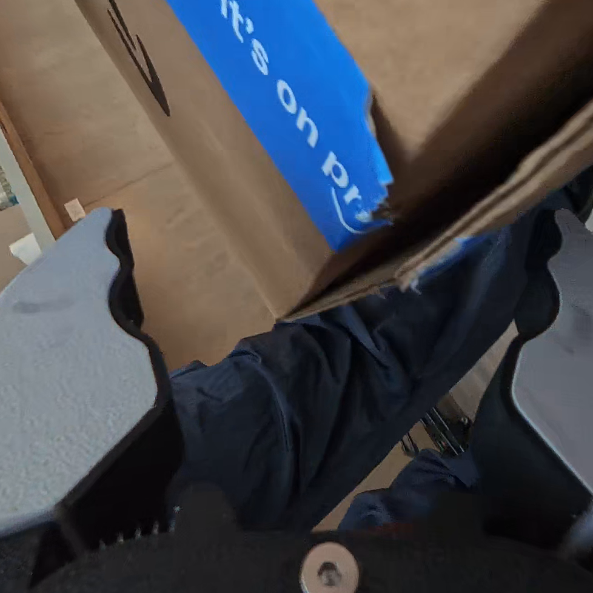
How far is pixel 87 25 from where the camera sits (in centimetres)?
274.3

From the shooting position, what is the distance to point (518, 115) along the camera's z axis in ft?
0.19

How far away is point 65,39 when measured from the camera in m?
2.73

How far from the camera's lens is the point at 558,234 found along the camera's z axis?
10.5cm

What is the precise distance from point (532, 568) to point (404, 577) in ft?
0.04

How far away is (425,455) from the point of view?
1.267 ft

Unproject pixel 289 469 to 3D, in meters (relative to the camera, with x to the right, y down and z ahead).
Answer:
(-0.002, 0.119, 0.373)

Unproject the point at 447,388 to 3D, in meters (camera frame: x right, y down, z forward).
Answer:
(0.140, 0.079, 0.450)

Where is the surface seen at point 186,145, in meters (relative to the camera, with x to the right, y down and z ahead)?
(-0.057, -0.082, 0.255)

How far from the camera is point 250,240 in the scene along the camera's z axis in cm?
24.0

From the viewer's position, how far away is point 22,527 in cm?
6.4

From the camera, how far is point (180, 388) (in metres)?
0.38

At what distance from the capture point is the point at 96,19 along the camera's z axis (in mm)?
305
